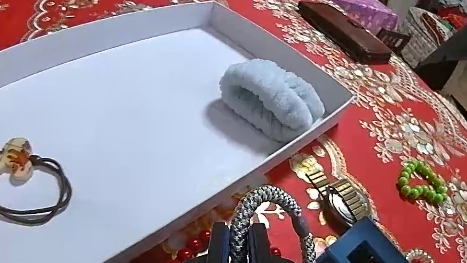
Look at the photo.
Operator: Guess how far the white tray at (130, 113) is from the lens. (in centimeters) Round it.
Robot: 25 cm
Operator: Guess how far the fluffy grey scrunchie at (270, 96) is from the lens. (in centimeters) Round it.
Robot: 24 cm
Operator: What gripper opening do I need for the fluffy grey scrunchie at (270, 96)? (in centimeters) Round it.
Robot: 5 cm
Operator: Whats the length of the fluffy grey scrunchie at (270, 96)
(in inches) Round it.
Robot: 3 in
